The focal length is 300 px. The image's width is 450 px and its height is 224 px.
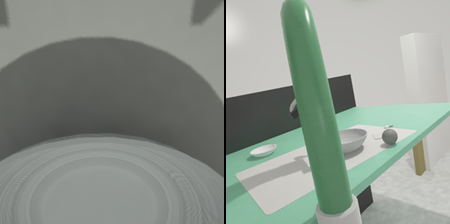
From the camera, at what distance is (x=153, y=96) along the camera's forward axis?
18.3 cm

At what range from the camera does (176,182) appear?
0.193 meters

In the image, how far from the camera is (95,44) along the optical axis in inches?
6.62

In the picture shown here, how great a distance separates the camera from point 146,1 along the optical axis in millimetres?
160

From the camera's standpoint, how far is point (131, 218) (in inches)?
8.57

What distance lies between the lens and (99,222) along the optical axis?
8.58 inches

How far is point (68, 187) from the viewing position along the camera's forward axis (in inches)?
7.99

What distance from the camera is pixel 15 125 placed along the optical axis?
0.186 meters

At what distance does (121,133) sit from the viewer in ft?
0.630

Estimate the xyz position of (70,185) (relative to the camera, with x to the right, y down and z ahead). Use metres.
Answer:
(-0.029, 0.051, 0.203)
